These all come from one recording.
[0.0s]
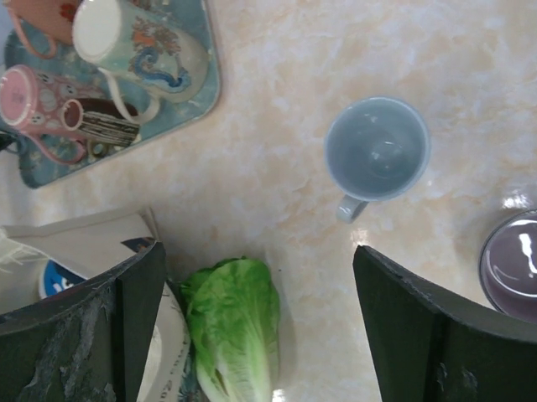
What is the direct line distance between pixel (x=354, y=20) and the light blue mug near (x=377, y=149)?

about 6.0 in

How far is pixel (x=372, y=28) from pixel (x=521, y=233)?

about 10.0 in

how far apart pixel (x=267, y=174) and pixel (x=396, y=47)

about 7.8 in

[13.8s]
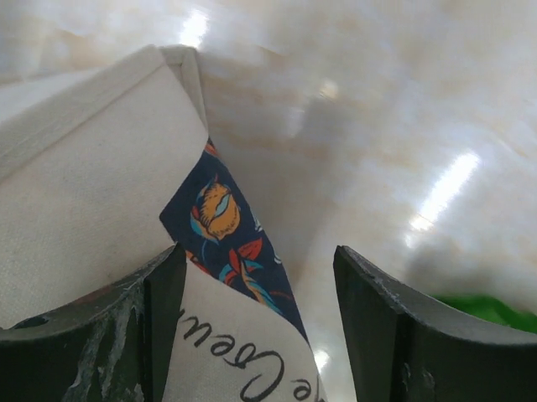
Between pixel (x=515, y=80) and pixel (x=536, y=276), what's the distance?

about 5.1 in

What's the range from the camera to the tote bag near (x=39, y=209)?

about 5.4 in

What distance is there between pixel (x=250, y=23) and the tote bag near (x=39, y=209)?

about 6.7 in

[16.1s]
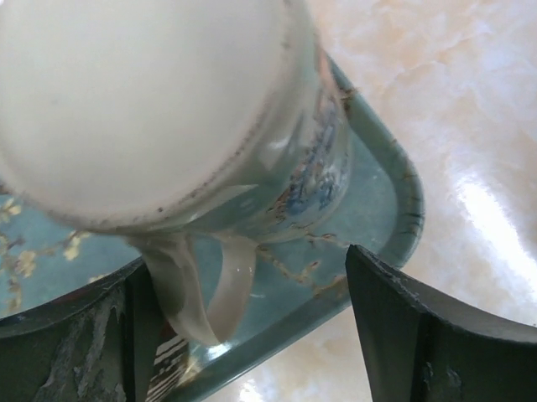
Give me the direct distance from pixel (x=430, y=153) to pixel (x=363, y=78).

about 2.1 in

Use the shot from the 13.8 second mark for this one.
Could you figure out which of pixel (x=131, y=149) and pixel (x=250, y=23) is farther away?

pixel (x=250, y=23)

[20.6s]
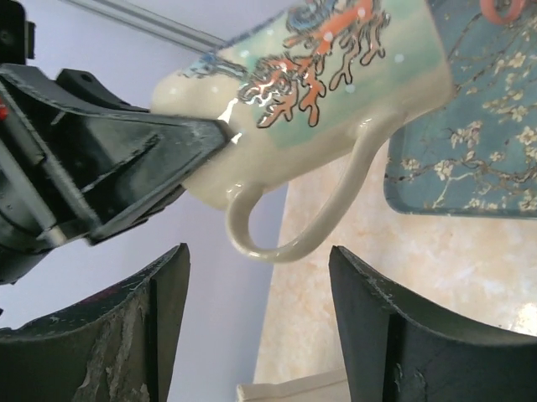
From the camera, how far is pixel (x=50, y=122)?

about 7.3 in

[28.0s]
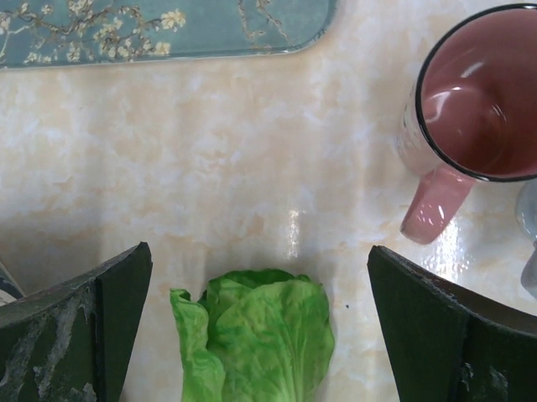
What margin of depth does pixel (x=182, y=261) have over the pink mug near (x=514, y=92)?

about 4.7 in

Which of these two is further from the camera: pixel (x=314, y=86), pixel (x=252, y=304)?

pixel (x=314, y=86)

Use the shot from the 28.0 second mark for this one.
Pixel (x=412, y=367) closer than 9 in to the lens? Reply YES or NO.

YES

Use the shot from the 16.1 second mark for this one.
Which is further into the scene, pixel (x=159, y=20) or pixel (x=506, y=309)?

pixel (x=506, y=309)

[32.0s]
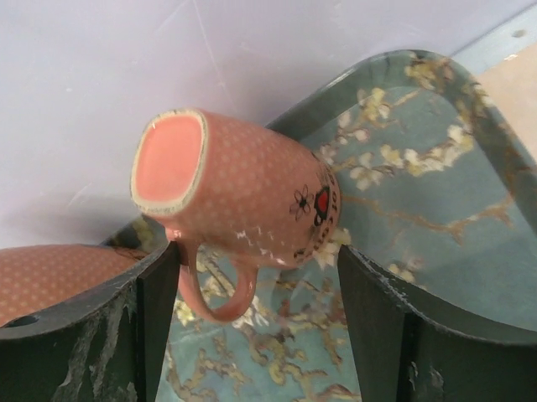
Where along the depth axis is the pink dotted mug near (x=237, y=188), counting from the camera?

about 5.2 in

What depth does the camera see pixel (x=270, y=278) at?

about 8.1 in

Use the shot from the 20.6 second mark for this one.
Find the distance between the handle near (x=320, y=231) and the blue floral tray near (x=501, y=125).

about 12.0 in

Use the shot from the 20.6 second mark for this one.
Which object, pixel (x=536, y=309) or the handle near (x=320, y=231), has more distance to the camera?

pixel (x=536, y=309)

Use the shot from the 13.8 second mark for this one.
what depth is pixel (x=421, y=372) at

about 2.6 in

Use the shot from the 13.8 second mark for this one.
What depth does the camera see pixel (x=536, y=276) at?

about 9.4 in

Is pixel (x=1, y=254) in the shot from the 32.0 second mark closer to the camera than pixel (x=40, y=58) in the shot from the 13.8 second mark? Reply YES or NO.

YES

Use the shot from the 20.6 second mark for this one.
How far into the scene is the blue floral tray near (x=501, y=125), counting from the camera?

about 14.5 in

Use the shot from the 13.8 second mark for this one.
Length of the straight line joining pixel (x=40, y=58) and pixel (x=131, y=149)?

about 7.4 in

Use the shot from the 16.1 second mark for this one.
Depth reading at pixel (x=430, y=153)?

about 7.4 in

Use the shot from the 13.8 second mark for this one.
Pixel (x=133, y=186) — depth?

about 6.0 in

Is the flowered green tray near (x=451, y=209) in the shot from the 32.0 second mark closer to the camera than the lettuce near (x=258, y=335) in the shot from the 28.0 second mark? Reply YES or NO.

YES

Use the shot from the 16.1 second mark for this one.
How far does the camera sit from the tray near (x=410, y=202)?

about 7.0 in

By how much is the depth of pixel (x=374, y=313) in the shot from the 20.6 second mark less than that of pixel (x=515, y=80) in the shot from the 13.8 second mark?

4.6 in

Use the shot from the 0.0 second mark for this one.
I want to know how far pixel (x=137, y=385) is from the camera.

about 4.6 in

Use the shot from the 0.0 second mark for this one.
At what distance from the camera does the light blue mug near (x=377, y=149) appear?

about 14.5 in

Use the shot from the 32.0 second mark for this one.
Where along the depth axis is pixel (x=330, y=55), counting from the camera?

about 7.1 in

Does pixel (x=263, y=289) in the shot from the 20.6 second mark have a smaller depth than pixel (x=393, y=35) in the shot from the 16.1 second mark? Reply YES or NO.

NO

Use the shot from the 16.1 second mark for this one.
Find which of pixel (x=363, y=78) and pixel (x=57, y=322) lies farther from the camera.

pixel (x=363, y=78)

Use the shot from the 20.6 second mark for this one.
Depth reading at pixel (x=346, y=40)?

about 6.0 in

